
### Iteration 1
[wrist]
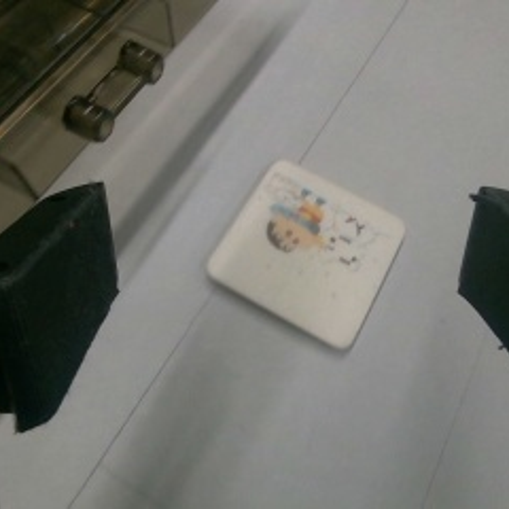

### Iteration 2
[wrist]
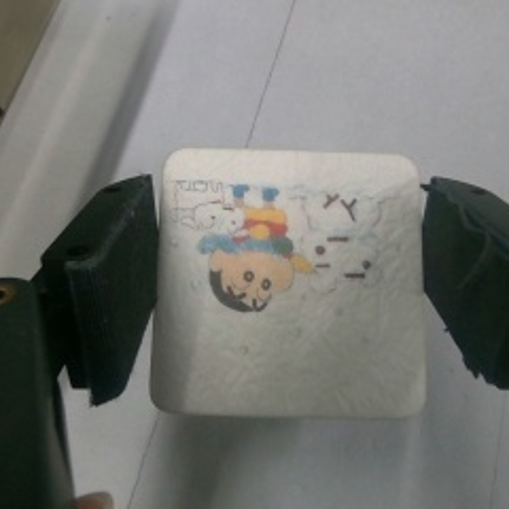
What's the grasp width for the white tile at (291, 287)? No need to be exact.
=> Looks like 51mm.
